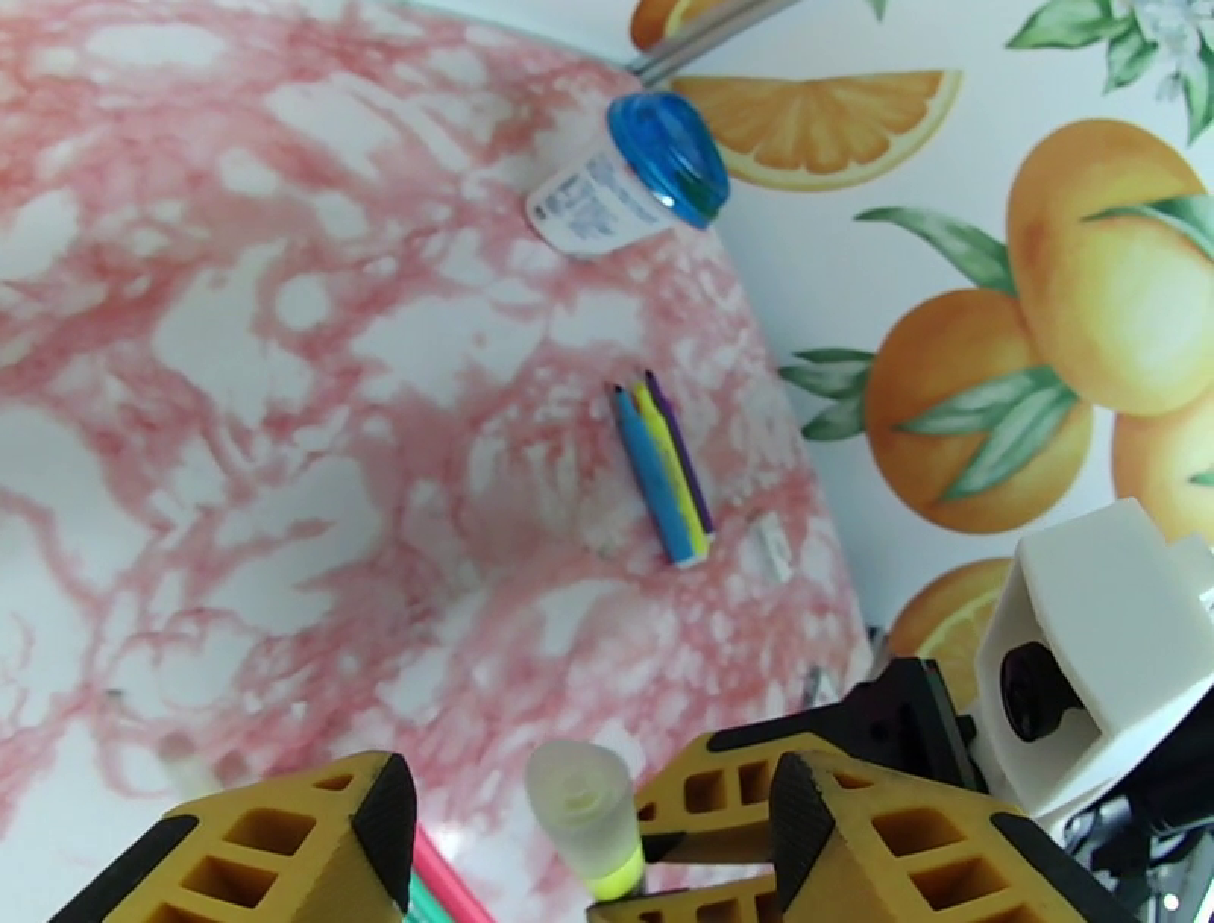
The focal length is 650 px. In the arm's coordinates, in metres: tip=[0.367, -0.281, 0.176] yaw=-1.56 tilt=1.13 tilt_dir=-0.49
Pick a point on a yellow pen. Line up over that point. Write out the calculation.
Yellow pen: at (651, 415)
Where the gripper would land: (263, 737)
Offset right in the picture ≈ 0.211 m
Offset up in the picture ≈ 0.212 m
Picture right, in the arm's axes = (cos(yaw), sin(yaw)) = (cos(-1.56), sin(-1.56)) = (0.011, -1.000)
Picture up, in the arm's axes = (-sin(yaw), cos(yaw)) = (1.000, 0.011)
Move = offset right × picture right + offset up × picture up = 0.211 × (0.011, -1.000) + 0.212 × (1.000, 0.011) = (0.214, -0.209) m
Target = tip + move = (0.367, -0.281) + (0.214, -0.209) = (0.581, -0.490) m
Length of the move = √(0.214² + (-0.209)²) = 0.299 m
Lined up to begin with (within 0.02 m)? 0.299 ≥ 0.02, so no
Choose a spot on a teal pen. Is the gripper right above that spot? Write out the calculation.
Teal pen: at (642, 453)
Where the gripper would land: (263, 737)
Offset right in the picture ≈ 0.204 m
Offset up in the picture ≈ 0.183 m
Picture right, in the arm's axes = (cos(yaw), sin(yaw)) = (cos(-1.56), sin(-1.56)) = (0.011, -1.000)
Picture up, in the arm's axes = (-sin(yaw), cos(yaw)) = (1.000, 0.011)
Move = offset right × picture right + offset up × picture up = 0.204 × (0.011, -1.000) + 0.183 × (1.000, 0.011) = (0.185, -0.202) m
Target = tip + move = (0.367, -0.281) + (0.185, -0.202) = (0.552, -0.483) m
Length of the move = √(0.185² + (-0.202)²) = 0.274 m
Lined up (within 0.02 m)? 0.274 ≥ 0.02, so no
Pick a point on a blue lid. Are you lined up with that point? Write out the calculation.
Blue lid: at (659, 132)
Where the gripper would land: (263, 737)
Offset right in the picture ≈ 0.108 m
Offset up in the picture ≈ 0.318 m
Picture right, in the arm's axes = (cos(yaw), sin(yaw)) = (cos(-1.56), sin(-1.56)) = (0.011, -1.000)
Picture up, in the arm's axes = (-sin(yaw), cos(yaw)) = (1.000, 0.011)
Move = offset right × picture right + offset up × picture up = 0.108 × (0.011, -1.000) + 0.318 × (1.000, 0.011) = (0.319, -0.105) m
Target = tip + move = (0.367, -0.281) + (0.319, -0.105) = (0.686, -0.386) m
Length of the move = √(0.319² + (-0.105)²) = 0.336 m
Lined up (within 0.02 m)? 0.336 ≥ 0.02, so no
